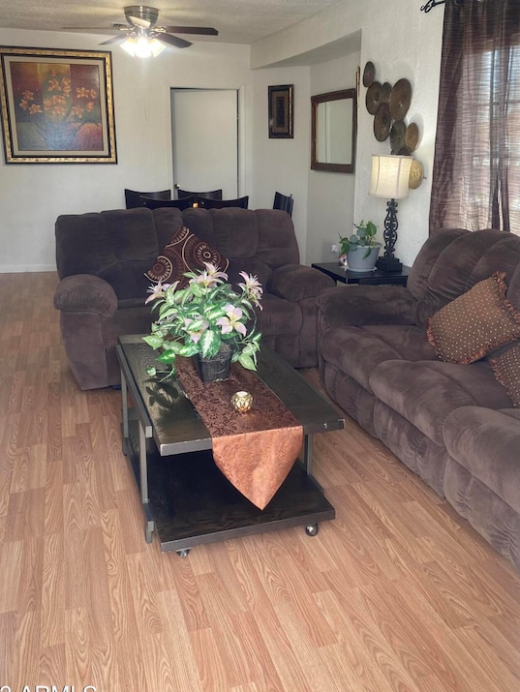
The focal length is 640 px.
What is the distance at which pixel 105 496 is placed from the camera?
269cm

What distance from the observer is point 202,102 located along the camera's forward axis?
7310mm

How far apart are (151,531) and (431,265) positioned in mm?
2086

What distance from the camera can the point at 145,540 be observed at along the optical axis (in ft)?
7.80

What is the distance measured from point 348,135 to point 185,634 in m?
5.04

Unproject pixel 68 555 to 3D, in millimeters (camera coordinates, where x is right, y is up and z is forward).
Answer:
(-675, -736, 2307)

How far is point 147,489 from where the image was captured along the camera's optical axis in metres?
2.49

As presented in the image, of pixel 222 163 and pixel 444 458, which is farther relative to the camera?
pixel 222 163

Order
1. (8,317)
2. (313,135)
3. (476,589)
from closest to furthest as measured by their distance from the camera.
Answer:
(476,589), (8,317), (313,135)

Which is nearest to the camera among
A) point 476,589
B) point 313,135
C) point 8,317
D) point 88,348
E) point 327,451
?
point 476,589

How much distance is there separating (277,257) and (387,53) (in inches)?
62.1

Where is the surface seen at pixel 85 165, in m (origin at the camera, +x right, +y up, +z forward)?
(-1.92, 1.98, 7.02)

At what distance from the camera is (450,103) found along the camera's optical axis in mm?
3610

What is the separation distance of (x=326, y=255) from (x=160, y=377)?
174 inches

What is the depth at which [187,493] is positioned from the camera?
248 centimetres

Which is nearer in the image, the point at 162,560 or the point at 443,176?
the point at 162,560

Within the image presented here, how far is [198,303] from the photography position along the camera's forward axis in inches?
95.7

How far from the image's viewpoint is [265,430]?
2203 millimetres

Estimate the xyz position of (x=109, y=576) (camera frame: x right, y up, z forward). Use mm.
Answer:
(-503, -772, 2196)

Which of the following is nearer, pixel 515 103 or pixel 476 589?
pixel 476 589

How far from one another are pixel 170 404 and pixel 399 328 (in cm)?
150

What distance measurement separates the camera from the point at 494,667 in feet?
5.96

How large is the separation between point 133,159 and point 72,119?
2.47 ft
